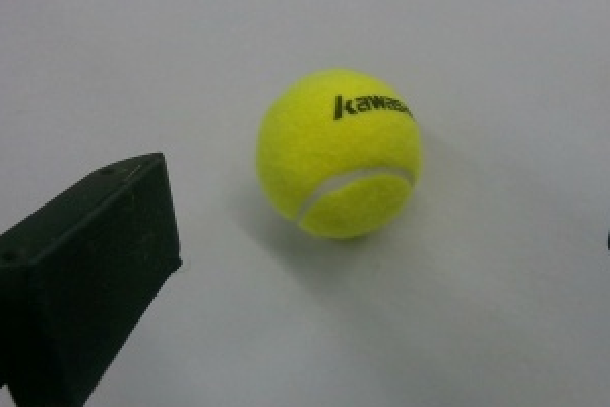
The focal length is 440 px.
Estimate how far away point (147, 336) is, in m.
0.172
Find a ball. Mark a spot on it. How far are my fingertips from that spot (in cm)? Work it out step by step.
Where the fingertips would meet: pixel (396, 200), depth: about 11.2 cm
Ball: pixel (338, 141), depth: about 15.0 cm
Ahead = object depth - fingertip depth = 15.0 - 11.2 = 3.8 cm
Right of the fingertips: about -1.6 cm
Down from the fingertips: about -1.8 cm
Total distance = sqrt(ahead^2 + right^2 + down^2) = sqrt(3.8^2 + (-1.6)^2 + (-1.8)^2) = 4.5 cm
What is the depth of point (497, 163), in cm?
21.7
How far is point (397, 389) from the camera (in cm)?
16.2
